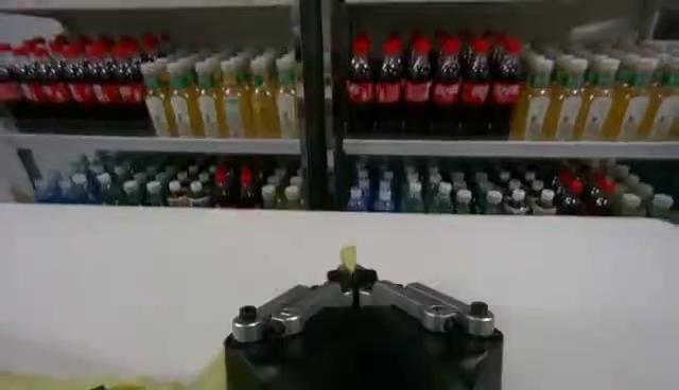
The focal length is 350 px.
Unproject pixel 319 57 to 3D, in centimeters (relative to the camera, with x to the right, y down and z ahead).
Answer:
(-5.2, -31.1, 75.7)

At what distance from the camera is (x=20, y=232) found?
41.7 centimetres

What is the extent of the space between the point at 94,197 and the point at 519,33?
1.40m

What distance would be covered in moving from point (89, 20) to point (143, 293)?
4.156 feet

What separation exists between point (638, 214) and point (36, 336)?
1.22 metres

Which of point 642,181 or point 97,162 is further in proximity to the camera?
point 97,162

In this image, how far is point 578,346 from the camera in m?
0.27

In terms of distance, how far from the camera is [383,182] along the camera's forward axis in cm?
103.5

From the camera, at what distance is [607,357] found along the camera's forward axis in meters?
0.26

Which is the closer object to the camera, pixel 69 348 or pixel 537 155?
pixel 69 348

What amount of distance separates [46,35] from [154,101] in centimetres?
66.0

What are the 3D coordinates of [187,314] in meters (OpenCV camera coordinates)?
(-0.135, 0.096, 0.300)

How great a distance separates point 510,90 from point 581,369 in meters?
0.74

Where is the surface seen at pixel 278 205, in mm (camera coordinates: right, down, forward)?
(-193, 9, 1043)

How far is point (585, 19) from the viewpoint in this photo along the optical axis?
1.04 metres

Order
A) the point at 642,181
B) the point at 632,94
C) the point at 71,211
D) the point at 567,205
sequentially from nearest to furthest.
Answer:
the point at 71,211 → the point at 632,94 → the point at 567,205 → the point at 642,181

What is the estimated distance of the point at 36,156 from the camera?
1.23m

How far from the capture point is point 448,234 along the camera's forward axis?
0.40 m

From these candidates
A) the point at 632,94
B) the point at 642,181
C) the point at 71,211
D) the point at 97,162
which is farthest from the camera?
the point at 97,162

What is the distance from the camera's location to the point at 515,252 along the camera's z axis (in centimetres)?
37.2

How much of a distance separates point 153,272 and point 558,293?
0.39 meters

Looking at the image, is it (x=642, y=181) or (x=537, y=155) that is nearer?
(x=537, y=155)

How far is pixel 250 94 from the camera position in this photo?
0.93 metres
